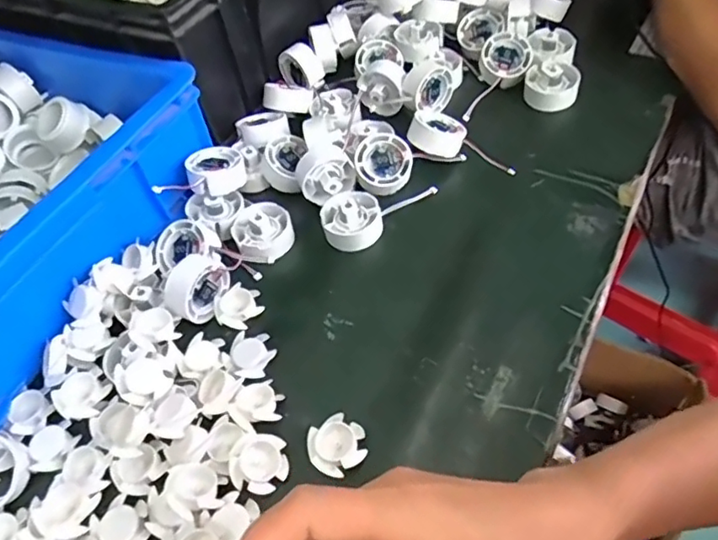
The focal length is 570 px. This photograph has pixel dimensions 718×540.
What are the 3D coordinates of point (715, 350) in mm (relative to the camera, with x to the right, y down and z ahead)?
(636, 144, 1023)

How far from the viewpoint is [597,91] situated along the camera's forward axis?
0.58m

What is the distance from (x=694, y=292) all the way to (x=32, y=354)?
4.396 ft

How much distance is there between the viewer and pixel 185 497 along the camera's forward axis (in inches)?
14.81

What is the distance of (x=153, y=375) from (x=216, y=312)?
0.241ft

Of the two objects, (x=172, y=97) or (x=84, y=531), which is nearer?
(x=84, y=531)

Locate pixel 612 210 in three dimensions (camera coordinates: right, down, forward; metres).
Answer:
(0.221, -0.052, 0.501)

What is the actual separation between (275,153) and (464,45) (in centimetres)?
26.8

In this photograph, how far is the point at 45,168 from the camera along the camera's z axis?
0.60 metres

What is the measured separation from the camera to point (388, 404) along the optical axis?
1.398 feet

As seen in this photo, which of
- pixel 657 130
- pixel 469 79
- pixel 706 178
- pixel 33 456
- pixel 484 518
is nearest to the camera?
pixel 484 518

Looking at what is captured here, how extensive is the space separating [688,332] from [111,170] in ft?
3.26

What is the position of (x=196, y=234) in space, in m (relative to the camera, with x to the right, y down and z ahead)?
(-0.144, -0.032, 0.508)

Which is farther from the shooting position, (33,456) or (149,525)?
(33,456)

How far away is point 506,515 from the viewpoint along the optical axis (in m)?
0.23

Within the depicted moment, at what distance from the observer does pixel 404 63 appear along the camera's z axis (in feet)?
2.11

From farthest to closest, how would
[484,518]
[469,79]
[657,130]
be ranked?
1. [469,79]
2. [657,130]
3. [484,518]

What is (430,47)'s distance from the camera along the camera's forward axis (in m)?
0.63

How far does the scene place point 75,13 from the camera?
1.793 feet

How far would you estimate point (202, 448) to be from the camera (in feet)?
1.34

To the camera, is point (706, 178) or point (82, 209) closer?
point (82, 209)

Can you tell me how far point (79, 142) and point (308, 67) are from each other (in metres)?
0.25

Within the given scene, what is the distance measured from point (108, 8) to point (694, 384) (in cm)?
92.8
